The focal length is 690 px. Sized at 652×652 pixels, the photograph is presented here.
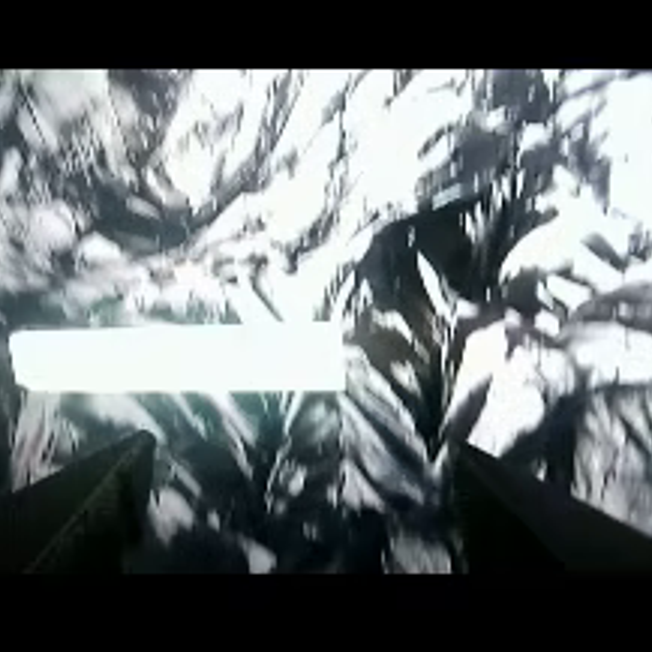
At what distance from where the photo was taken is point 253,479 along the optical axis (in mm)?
383

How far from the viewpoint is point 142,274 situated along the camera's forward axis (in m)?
0.381

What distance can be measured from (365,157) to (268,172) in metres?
0.050

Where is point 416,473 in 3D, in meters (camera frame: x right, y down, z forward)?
(0.047, 0.077, 0.363)

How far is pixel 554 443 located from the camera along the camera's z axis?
34.5 cm

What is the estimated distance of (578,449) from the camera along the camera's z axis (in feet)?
1.126

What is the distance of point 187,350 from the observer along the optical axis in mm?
381

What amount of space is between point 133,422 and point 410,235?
0.623 ft

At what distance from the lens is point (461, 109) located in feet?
1.085

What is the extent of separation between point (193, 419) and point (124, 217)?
0.119m

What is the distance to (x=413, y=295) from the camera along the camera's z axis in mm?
350

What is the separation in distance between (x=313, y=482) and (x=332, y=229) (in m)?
0.137

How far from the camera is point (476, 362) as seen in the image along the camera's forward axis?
0.348 m

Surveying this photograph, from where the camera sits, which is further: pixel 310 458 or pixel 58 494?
pixel 310 458

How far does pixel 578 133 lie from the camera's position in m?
0.322

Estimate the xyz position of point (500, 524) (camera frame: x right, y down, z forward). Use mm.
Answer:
(30, 34, 120)

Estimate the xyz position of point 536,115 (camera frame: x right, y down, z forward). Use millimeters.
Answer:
(95, -95, 325)

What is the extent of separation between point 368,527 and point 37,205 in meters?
0.259

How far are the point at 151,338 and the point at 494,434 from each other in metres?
0.192

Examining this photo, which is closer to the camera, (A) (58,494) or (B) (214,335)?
(A) (58,494)
